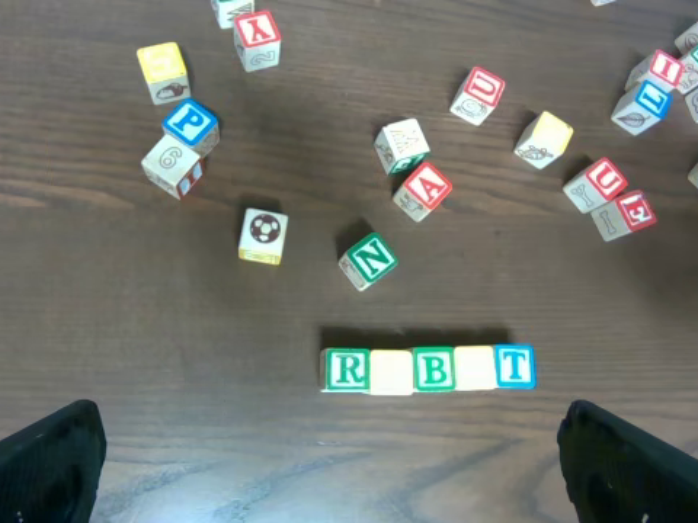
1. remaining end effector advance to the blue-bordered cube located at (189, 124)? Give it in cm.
around 27.8cm
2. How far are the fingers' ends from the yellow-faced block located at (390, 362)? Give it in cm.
around 23.3cm
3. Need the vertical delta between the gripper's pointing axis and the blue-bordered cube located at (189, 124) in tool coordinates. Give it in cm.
1.2cm up
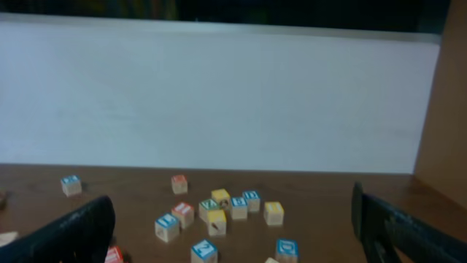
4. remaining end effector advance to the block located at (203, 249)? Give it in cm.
around 17.6cm
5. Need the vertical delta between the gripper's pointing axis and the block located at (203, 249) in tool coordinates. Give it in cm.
23.8cm down
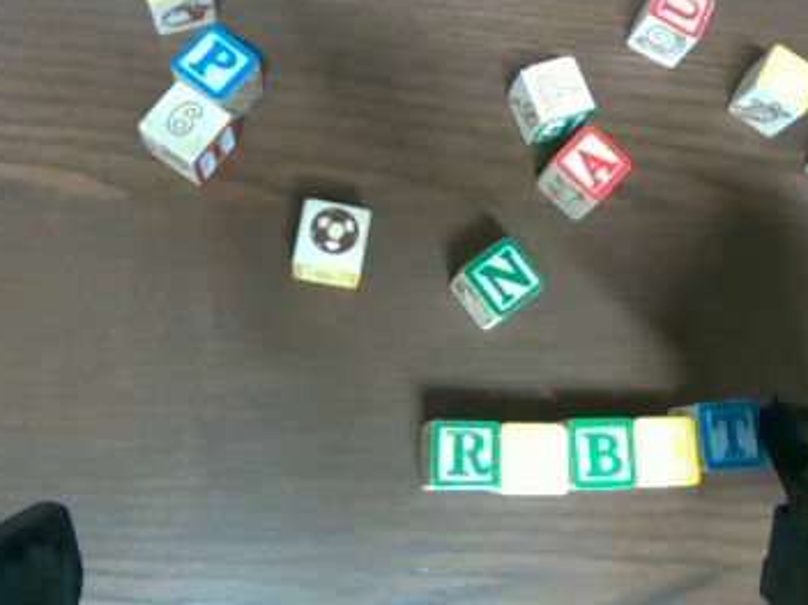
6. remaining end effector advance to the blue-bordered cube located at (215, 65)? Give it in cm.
around 27.7cm
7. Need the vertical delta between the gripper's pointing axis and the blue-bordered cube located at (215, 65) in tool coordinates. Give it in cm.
1.2cm up
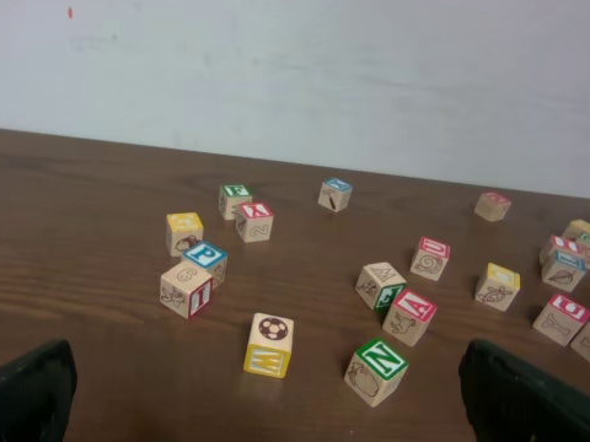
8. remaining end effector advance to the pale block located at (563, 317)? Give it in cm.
around 21.0cm
